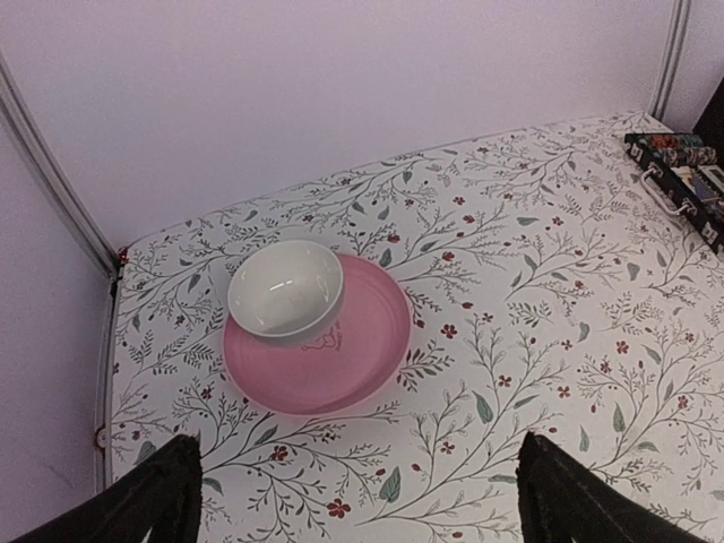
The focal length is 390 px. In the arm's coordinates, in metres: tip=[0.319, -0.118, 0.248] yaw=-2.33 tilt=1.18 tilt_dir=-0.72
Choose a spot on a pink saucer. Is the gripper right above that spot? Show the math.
Pink saucer: pixel (322, 376)
Where the gripper would land: (386, 522)
Error right in the image ≈ -0.059 m
Error up in the image ≈ 0.143 m
Image right, in the arm's axes = (cos(yaw), sin(yaw)) = (cos(-2.33), sin(-2.33)) = (-0.688, -0.725)
Image up, in the arm's axes = (-sin(yaw), cos(yaw)) = (0.725, -0.688)
Move = error right * image right + error up * image up = -0.059 * (-0.688, -0.725) + 0.143 * (0.725, -0.688) = (0.144, -0.056) m
New position = tip + move = (0.319, -0.118) + (0.144, -0.056) = (0.463, -0.174) m
Distance to move = sqrt(0.144^2 + (-0.056)^2) = 0.155 m
Lined up (within 0.02 m)? 0.155 >= 0.02, so no
